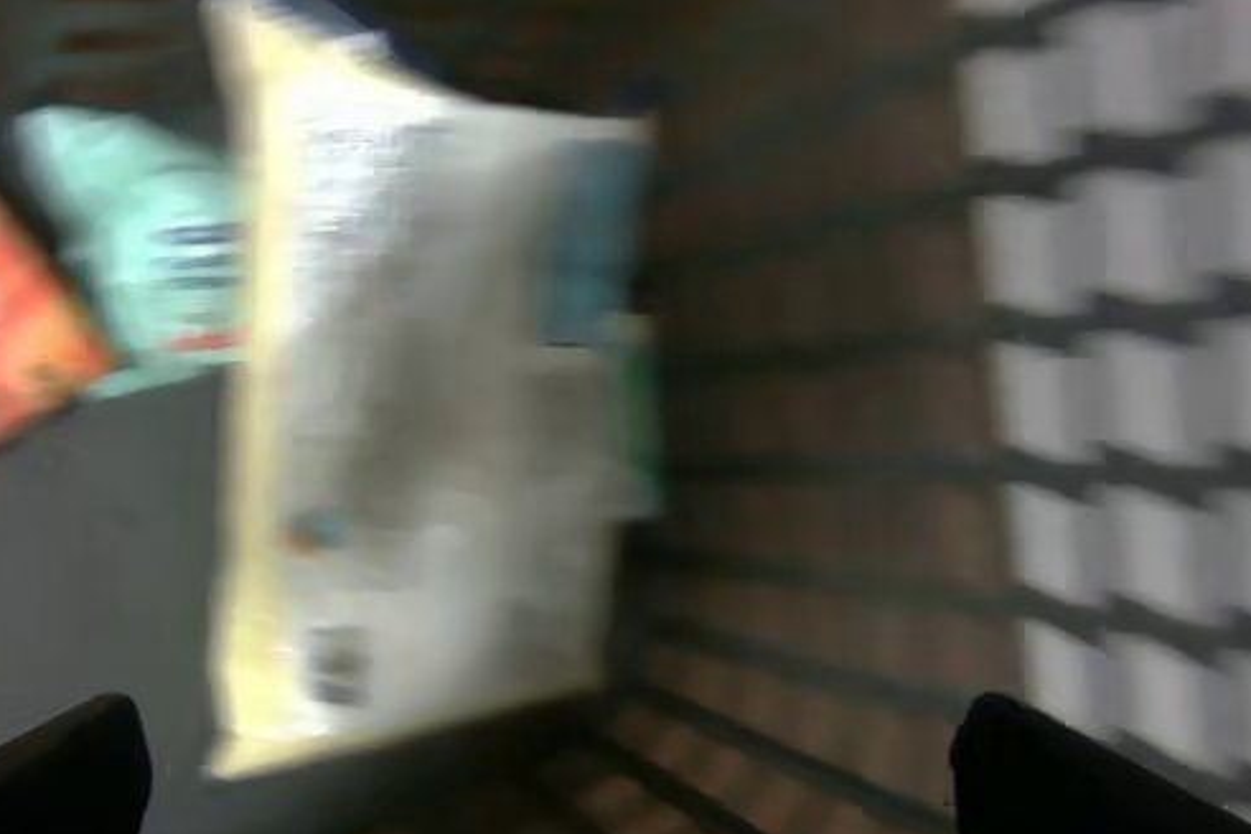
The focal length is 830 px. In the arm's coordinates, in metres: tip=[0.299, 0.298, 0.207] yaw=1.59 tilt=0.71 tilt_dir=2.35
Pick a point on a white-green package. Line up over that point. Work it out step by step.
White-green package: at (133, 184)
Spot straight below the gripper: (218, 560)
Offset right in the image: about -0.028 m
Offset up in the image: about 0.104 m
Image right, in the arm's axes = (cos(yaw), sin(yaw)) = (cos(1.59), sin(1.59)) = (-0.019, 1.000)
Image up, in the arm's axes = (-sin(yaw), cos(yaw)) = (-1.000, -0.019)
Move = offset right * image right + offset up * image up = -0.028 * (-0.019, 1.000) + 0.104 * (-1.000, -0.019) = (-0.103, -0.030) m
Goal = tip + move = (0.299, 0.298) + (-0.103, -0.030) = (0.196, 0.268) m
Length of the move = sqrt((-0.103)^2 + (-0.030)^2) = 0.107 m
Lined up to begin with (within 0.02 m)? 0.107 >= 0.02, so no
